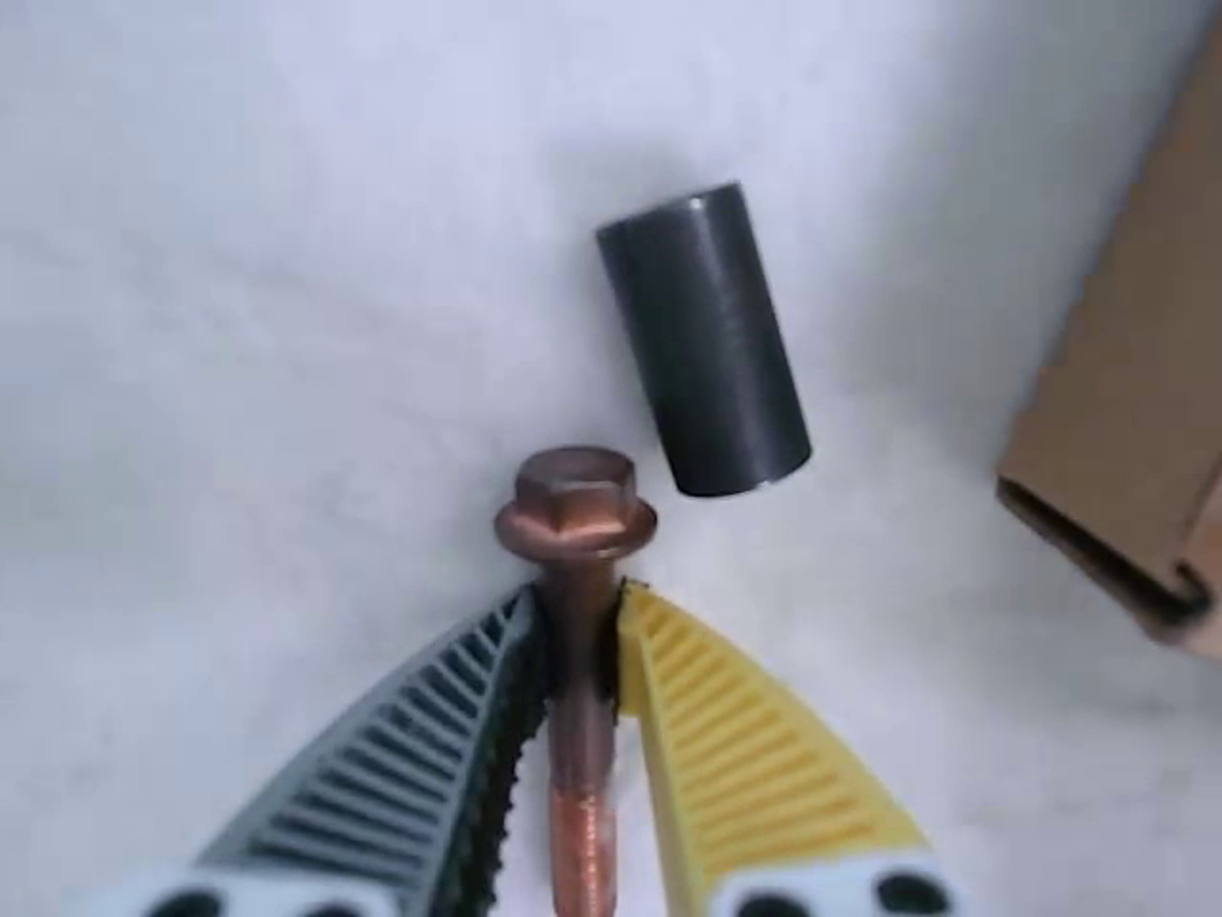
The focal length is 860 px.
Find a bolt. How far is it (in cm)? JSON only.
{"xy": [575, 518], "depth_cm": 11.3}
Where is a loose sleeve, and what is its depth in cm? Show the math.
Position in the image: (707, 339)
Opposite edges: (665, 203), (755, 487)
Span in the image = √((755 - 665)² + (487 - 203)²) = 298 px
Physical span ≈ 3.9 cm
Distance from the camera = focal length · physical span / span in the image = 860 · 3.9 / 298 = 11.3 cm
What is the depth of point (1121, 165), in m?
0.124
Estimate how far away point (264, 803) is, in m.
0.087
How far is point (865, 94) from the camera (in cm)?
12.4
